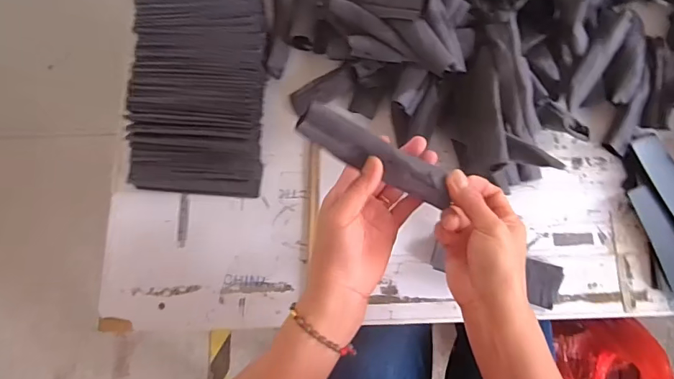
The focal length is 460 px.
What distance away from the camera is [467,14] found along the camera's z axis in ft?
1.796

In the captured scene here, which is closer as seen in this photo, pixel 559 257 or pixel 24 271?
pixel 559 257

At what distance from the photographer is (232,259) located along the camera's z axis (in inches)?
22.78

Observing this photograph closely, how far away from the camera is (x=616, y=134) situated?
1.828ft

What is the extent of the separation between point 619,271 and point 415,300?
256mm

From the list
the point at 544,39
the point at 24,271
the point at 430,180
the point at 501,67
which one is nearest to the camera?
the point at 430,180

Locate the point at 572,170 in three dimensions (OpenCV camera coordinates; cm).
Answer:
(30.3, -2.4, 56.8)

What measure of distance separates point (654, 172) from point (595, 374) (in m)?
0.647

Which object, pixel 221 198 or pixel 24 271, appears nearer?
pixel 221 198

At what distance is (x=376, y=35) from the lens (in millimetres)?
538

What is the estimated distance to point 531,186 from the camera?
564 millimetres

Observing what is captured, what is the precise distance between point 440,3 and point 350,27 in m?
0.108

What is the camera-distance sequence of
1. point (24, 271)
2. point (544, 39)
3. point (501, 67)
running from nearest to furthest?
point (501, 67), point (544, 39), point (24, 271)

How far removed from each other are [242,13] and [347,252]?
37.0cm

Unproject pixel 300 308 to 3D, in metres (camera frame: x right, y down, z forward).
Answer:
(-0.030, 0.100, 0.393)

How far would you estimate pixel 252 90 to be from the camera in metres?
0.588

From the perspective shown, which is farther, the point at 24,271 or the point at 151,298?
the point at 24,271

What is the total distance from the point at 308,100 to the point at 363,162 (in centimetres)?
21.5

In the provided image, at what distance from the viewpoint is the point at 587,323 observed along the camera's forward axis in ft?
3.340

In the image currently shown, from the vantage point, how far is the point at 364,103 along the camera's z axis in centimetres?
60.0

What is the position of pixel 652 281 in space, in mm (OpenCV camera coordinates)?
(384, 112, 523)

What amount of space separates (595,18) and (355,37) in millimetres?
340

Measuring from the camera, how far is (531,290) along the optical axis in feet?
1.716
